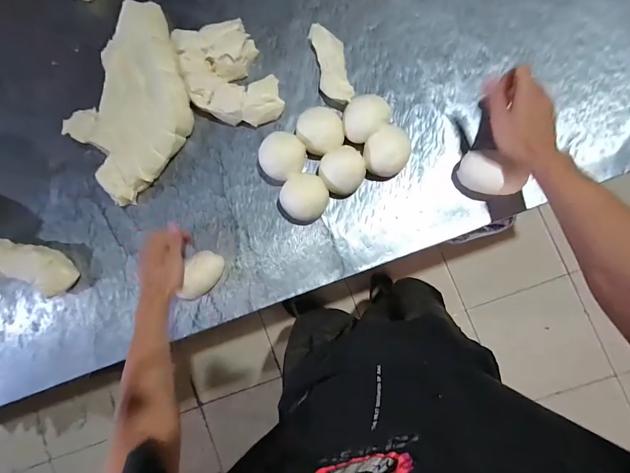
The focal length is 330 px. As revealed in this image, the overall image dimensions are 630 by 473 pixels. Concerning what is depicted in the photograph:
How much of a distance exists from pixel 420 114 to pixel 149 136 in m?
0.471

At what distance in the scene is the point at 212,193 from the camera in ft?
2.005

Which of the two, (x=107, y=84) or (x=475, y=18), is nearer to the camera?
(x=475, y=18)

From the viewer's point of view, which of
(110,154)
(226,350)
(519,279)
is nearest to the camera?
(110,154)

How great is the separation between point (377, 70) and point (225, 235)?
1.288 feet

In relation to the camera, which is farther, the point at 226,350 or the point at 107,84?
the point at 226,350

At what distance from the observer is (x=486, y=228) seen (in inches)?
41.82

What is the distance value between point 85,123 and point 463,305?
135.2 cm

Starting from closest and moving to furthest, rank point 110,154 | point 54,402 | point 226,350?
point 110,154 → point 226,350 → point 54,402

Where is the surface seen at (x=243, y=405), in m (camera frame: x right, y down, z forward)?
(-0.329, 0.772, 1.522)

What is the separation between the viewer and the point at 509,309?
124.8cm

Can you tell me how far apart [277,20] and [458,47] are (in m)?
0.320

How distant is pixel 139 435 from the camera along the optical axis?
0.386 m

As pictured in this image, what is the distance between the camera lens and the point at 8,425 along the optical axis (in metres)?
1.681

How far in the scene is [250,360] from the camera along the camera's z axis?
4.905 ft

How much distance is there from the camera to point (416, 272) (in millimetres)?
1403

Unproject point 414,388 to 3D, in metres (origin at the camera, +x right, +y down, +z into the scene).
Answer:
(0.100, 0.152, 0.334)

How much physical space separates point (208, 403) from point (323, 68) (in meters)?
1.467

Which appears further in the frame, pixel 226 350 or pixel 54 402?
pixel 54 402

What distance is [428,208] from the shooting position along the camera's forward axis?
21.72 inches

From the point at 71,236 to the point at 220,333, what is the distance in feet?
3.117

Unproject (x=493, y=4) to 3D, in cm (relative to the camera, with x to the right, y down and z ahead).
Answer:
(29.3, -38.0, 54.4)

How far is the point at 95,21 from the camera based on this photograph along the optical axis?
66.6 centimetres
